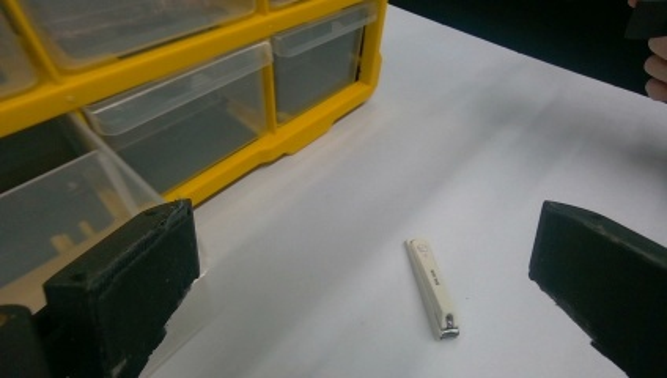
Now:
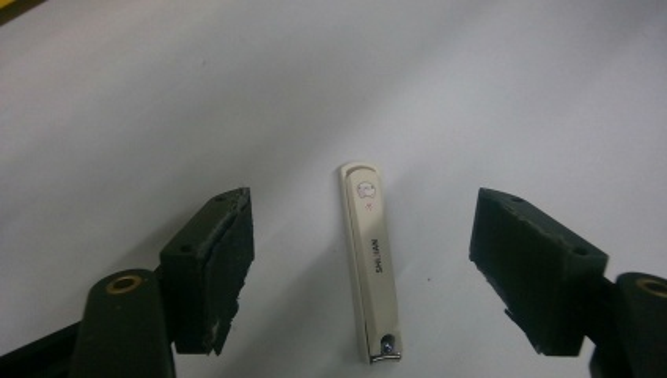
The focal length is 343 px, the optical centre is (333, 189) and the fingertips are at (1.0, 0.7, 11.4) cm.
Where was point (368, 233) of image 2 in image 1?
[427, 267]
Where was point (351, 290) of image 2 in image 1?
[422, 302]
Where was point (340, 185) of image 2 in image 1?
[407, 248]
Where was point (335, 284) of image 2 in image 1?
[413, 299]
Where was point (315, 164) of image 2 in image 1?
[387, 244]
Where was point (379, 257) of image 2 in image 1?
[436, 278]
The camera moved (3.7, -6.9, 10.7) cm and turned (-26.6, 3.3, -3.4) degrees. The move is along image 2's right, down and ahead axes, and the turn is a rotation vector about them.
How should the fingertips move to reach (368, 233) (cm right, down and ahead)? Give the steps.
Same point in image 1: (427, 267)
Lens distortion: small
Corrected for the turn = (427, 267) rotated by (26.6, -3.3, 3.4) degrees = (406, 110)
Disparity in y = 110 − 233 = -123 px
Pixels from centre = 110 − 189 = -79 px
Depth = (focal length × move down − pixels from centre × move ahead) / disparity = (343 × (-6.9) − (-79) × 10.7) / (-123) = (-2366.7 − (-845.3)) / (-123) = -1521.4 / (-123) = 12.4 cm
Right of the camera = (x − centre x) × depth / focal length = (368 − 333) × 12.4 / 343 = 1.3 cm
Down from the camera = (y − centre y) × depth / focal length = (233 − 189) × 12.4 / 343 = 1.6 cm
From the fingertips = (right, down, depth) − fingertips = (1.3, 1.6, 12.4) − (1.0, 0.7, 11.4) = (0.3, 0.9, 1.0) cm
Between the fingers? maybe
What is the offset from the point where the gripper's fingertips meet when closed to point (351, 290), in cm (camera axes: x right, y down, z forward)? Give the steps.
Same point in image 1: (422, 302)
Lens distortion: small
Corrected for the turn = (422, 302) rotated by (26.6, -3.3, 3.4) degrees = (396, 142)
Disparity in y = 142 − 290 = -148 px
Pixels from centre = 142 − 189 = -47 px
Depth = (focal length × move down − pixels from centre × move ahead) / disparity = (343 × (-6.9) − (-47) × 10.7) / (-148) = (-2366.7 − (-502.9)) / (-148) = -1863.8 / (-148) = 12.6 cm
Right of the camera = (x − centre x) × depth / focal length = (351 − 333) × 12.6 / 343 = 0.7 cm
Down from the camera = (y − centre y) × depth / focal length = (290 − 189) × 12.6 / 343 = 3.7 cm
From the fingertips = (right, down, depth) − fingertips = (0.7, 3.7, 12.6) − (1.0, 0.7, 11.4) = (-0.3, 3.0, 1.2) cm
Between the fingers? no
